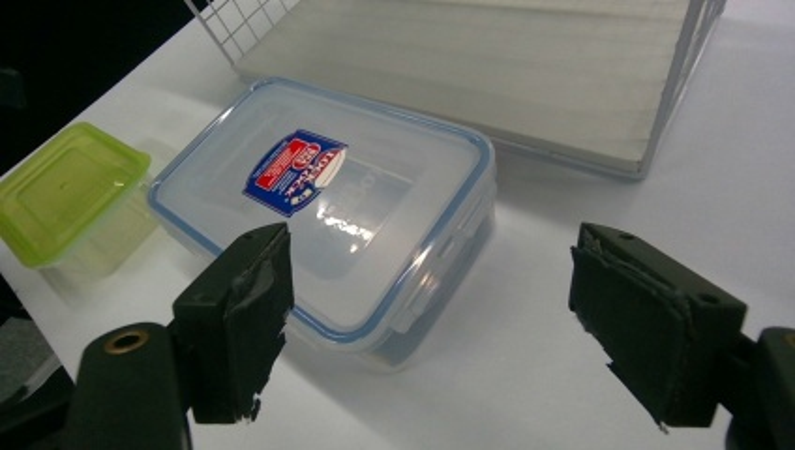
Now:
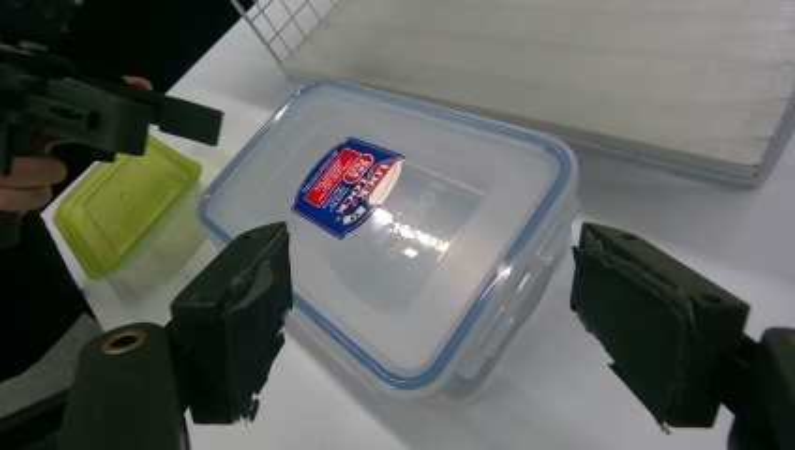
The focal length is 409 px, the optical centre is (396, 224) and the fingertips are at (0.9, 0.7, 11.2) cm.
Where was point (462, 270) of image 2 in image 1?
[395, 242]
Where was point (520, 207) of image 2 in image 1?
[445, 188]
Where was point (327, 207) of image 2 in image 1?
[276, 190]
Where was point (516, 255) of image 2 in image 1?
[441, 228]
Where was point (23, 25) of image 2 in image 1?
out of view
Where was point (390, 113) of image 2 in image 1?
[336, 109]
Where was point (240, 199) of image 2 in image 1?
[191, 186]
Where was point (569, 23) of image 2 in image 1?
[496, 39]
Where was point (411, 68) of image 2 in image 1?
[358, 73]
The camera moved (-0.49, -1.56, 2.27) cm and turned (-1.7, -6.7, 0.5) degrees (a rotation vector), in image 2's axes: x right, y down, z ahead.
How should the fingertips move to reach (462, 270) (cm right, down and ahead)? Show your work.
In image 1: (395, 242)
Lens distortion: small
With the camera's turn undone = (395, 242) rotated by (1.7, 6.7, -0.5) degrees = (443, 230)
Disparity in y = 230 - 270 = -40 px
Pixels from centre = 230 - 224 = 6 px
Depth = (focal length * move down - pixels from centre * move ahead) / disparity = (409 * (-1.56) - 6 * 2.27) / (-40) = (-638.04 - 13.62) / (-40) = -651.66 / (-40) = 16.3 cm
Right of the camera = (x - centre x) * depth / focal length = (462 - 396) * 16.3 / 409 = 2.6 cm
Down from the camera = (y - centre y) * depth / focal length = (270 - 224) * 16.3 / 409 = 1.8 cm
From the fingertips = (right, down, depth) - fingertips = (2.6, 1.8, 16.3) - (0.9, 0.7, 11.2) = (1.7, 1.1, 5.1) cm
If I closed now, would that point be between the fingertips? no
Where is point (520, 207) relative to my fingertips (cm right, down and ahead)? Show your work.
In image 1: (445, 188)
Lens distortion: small
With the camera's turn undone = (445, 188) rotated by (1.7, 6.7, -0.5) degrees = (494, 174)
Disparity in y = 174 - 207 = -33 px
Pixels from centre = 174 - 224 = -50 px
Depth = (focal length * move down - pixels from centre * move ahead) / disparity = (409 * (-1.56) - (-50) * 2.27) / (-33) = (-638.04 - (-113.5)) / (-33) = -524.54 / (-33) = 15.9 cm
Right of the camera = (x - centre x) * depth / focal length = (520 - 396) * 15.9 / 409 = 4.8 cm
Down from the camera = (y - centre y) * depth / focal length = (207 - 224) * 15.9 / 409 = -0.7 cm
From the fingertips = (right, down, depth) - fingertips = (4.8, -0.7, 15.9) - (0.9, 0.7, 11.2) = (3.9, -1.4, 4.7) cm
If I closed now, would that point be between the fingertips? no
